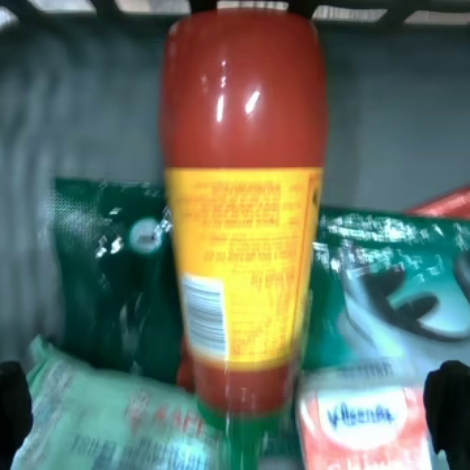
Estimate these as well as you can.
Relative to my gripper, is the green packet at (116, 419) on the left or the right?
left

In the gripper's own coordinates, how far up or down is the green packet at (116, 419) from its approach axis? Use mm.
84 millimeters down

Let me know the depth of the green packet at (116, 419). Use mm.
189 millimeters

